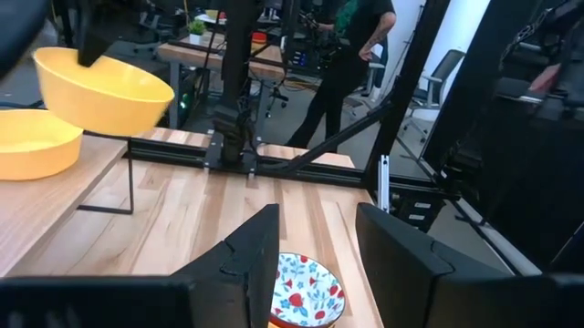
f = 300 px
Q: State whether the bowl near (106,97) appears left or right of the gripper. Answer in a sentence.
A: Pretty sure it's left.
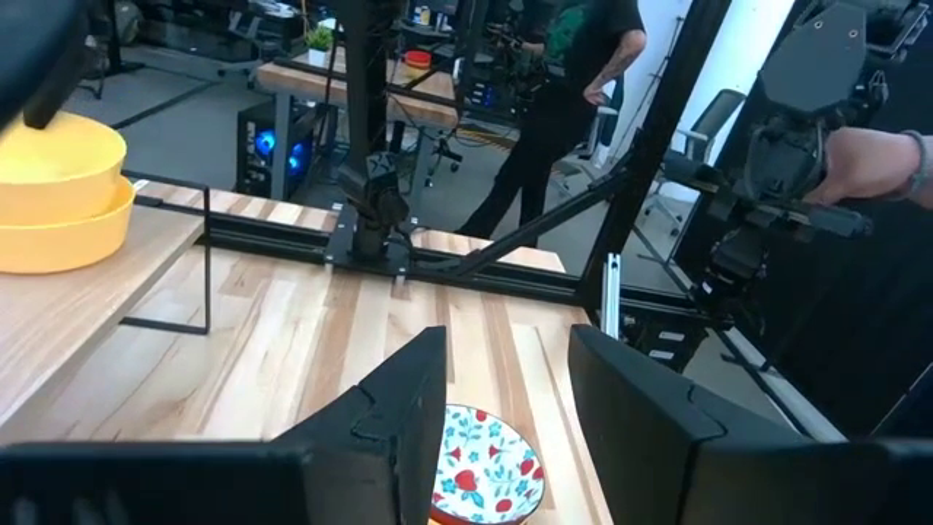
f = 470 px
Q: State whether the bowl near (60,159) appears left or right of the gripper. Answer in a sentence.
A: Pretty sure it's left.
